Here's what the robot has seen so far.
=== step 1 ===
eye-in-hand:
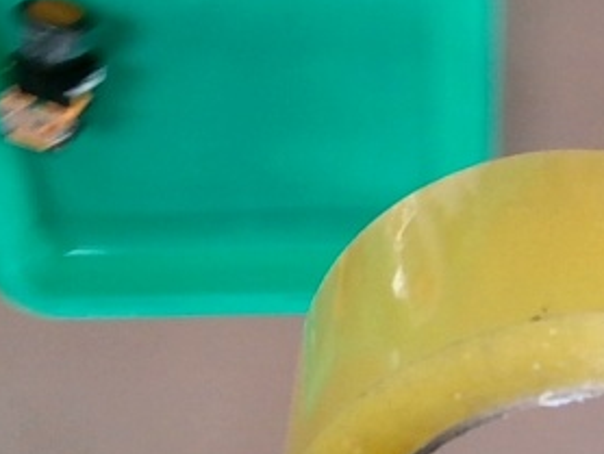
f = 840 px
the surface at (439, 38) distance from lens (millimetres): 383
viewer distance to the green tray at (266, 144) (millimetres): 427
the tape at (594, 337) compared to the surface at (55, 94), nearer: tape at (594, 337)
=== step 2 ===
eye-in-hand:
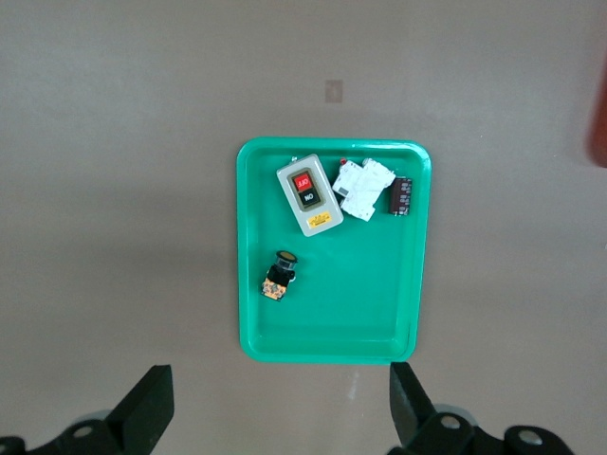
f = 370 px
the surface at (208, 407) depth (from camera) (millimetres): 610
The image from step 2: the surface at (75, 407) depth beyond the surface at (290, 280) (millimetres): 83
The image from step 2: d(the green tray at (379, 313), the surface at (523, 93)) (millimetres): 370
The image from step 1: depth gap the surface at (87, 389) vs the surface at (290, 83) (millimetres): 132
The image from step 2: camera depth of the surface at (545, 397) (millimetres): 599
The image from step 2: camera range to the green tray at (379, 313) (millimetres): 567
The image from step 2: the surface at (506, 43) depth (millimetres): 483
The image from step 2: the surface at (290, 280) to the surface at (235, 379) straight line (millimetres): 207
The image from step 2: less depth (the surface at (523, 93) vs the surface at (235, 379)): surface at (523, 93)
